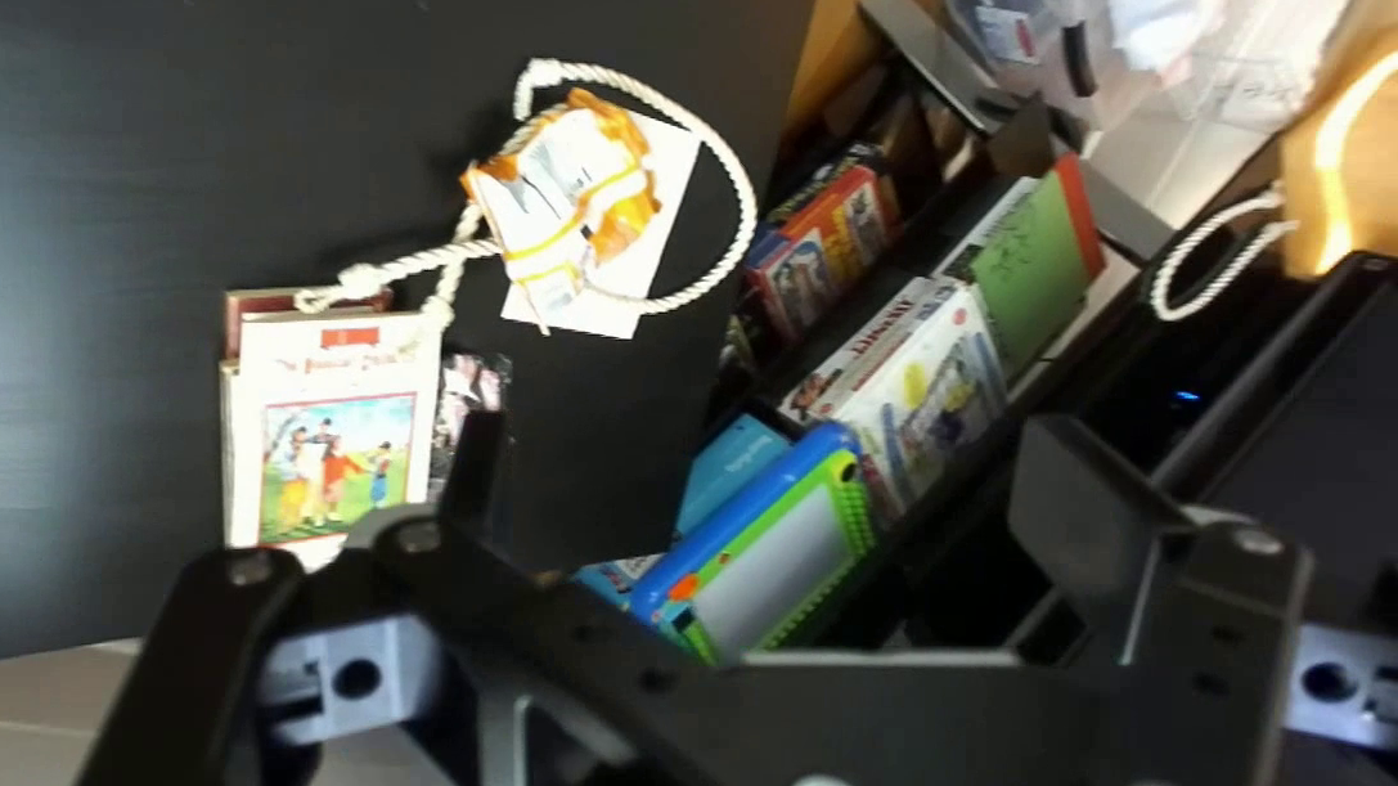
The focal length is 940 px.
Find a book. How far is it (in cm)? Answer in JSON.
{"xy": [337, 371], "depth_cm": 62.3}
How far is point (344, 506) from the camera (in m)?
0.66
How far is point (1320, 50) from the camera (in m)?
1.47
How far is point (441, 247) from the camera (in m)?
0.65
